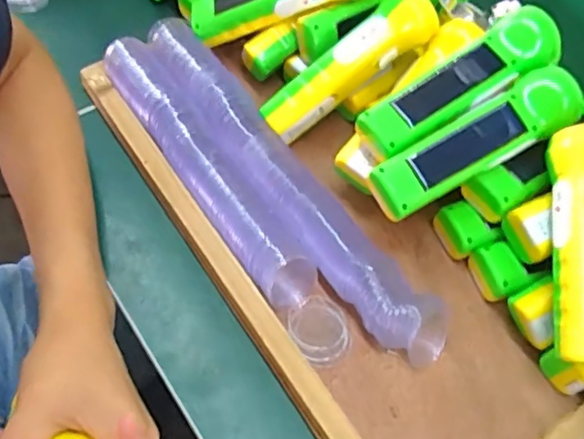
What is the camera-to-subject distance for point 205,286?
0.460m

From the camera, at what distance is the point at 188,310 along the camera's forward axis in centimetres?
45.0

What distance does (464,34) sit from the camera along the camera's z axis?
0.498 metres

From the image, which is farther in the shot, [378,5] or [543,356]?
[378,5]

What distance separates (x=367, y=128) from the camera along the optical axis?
449mm

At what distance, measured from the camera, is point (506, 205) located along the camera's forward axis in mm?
450

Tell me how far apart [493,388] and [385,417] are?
8.8 centimetres

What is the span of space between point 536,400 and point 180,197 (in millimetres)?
311

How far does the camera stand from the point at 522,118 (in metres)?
0.447

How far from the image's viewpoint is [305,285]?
0.464 metres

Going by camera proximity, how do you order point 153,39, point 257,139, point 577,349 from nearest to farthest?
point 577,349 < point 257,139 < point 153,39

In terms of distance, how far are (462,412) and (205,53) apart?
368mm

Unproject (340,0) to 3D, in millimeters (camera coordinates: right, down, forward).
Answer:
(41, -189, 510)

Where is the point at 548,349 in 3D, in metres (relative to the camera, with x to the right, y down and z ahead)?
(0.189, 0.096, 0.438)

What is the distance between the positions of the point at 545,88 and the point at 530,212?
0.313 ft

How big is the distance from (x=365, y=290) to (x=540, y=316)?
0.126 m

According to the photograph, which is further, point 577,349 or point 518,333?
point 518,333

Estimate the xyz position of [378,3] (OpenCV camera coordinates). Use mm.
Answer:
(74, -185, 510)

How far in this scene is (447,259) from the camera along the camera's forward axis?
0.491m

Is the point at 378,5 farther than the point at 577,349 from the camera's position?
Yes

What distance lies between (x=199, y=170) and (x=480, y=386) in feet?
0.906

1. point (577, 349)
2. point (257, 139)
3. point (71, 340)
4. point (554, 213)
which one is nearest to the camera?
point (71, 340)

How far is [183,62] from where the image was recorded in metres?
0.522
